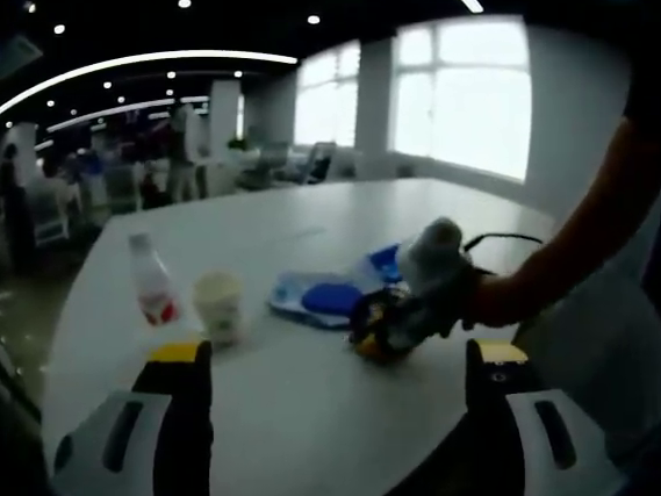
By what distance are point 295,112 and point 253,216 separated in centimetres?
428.6

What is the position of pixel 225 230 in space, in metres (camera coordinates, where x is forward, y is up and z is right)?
(0.695, 0.051, -0.315)

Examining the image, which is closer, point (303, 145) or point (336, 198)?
point (336, 198)

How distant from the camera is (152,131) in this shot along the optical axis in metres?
2.011

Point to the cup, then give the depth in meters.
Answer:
(218, 307), 0.274 meters

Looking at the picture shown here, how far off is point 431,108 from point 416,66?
60.7cm

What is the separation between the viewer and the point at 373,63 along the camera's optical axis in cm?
261.4

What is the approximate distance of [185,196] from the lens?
242.4 centimetres

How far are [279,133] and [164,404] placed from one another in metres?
5.367

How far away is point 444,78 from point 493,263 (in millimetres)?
2536

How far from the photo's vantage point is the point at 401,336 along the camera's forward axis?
0.252 m

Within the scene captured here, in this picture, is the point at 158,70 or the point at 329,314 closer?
the point at 329,314

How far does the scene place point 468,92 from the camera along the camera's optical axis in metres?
1.874

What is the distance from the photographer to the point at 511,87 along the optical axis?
58.65 inches

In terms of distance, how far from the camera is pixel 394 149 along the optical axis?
2.864 metres

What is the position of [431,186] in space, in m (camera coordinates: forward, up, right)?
(1.661, 0.448, 0.740)

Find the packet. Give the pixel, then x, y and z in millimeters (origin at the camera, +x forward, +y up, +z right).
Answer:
(323, 297), at (402, -83, -12)

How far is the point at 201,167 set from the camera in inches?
106.26

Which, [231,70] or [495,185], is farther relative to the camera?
[231,70]
